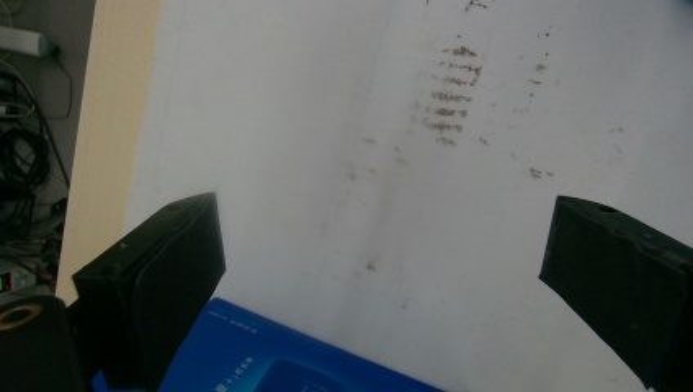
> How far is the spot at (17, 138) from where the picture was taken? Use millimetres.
roughly 1204 millimetres
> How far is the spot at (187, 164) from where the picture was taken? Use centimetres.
roughly 32.2 centimetres
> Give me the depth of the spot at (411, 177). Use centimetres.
roughly 27.7 centimetres
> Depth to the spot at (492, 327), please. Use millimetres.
roughly 275 millimetres
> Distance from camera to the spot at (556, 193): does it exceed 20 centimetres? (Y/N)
Y
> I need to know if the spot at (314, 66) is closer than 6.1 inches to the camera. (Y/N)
N
